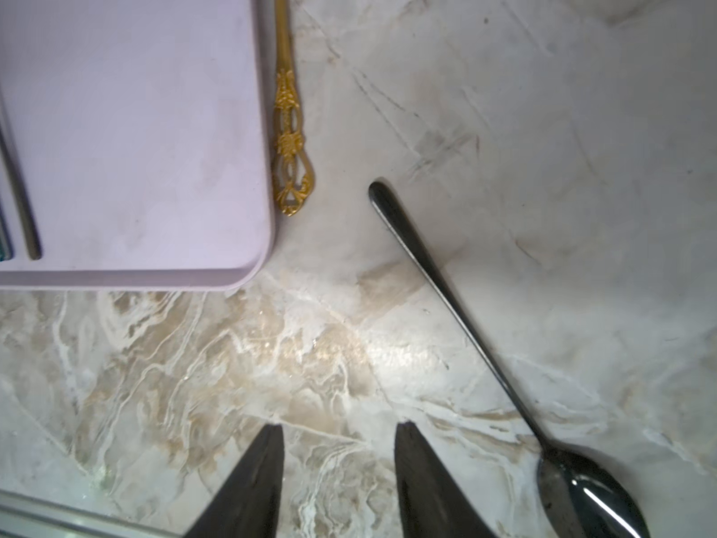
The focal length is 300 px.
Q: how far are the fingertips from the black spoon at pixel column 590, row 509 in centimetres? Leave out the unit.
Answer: 13.0
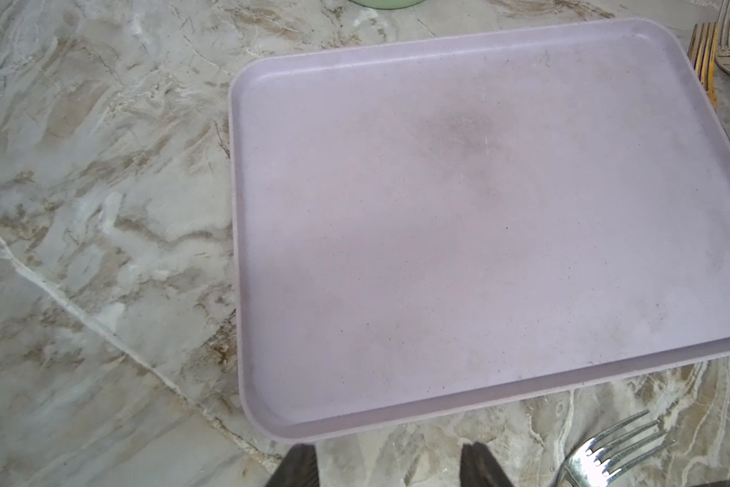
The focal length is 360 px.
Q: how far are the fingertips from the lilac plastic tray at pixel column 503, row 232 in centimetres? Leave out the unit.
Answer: 19.4
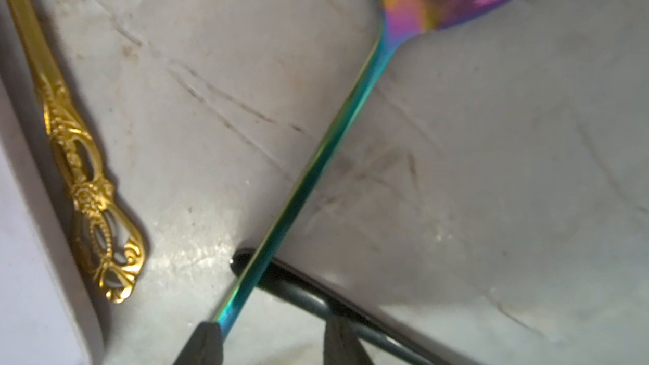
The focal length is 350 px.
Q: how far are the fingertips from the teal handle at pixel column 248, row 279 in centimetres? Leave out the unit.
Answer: 1.7
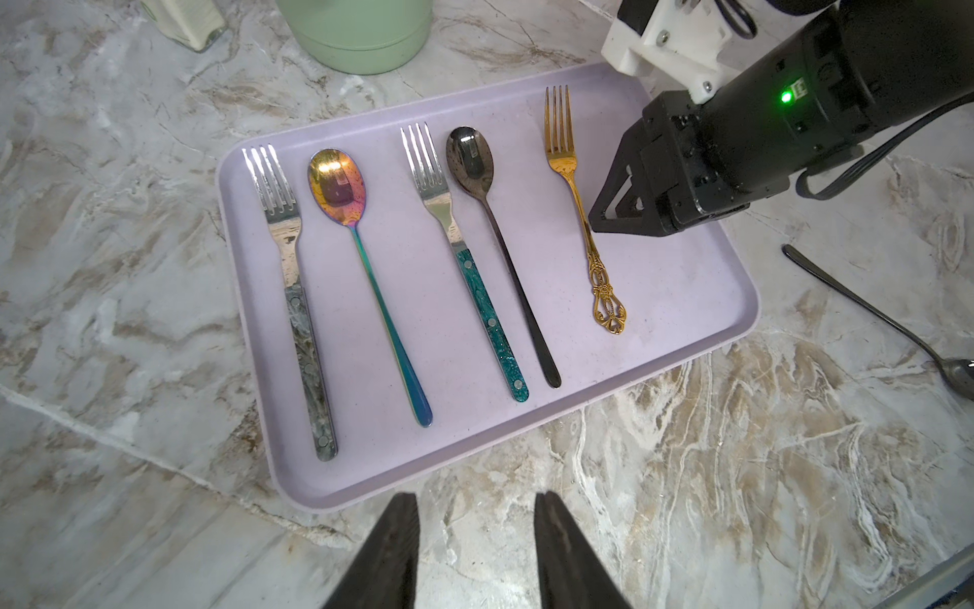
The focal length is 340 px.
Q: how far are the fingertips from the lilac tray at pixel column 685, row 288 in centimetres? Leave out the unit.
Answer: 26.2
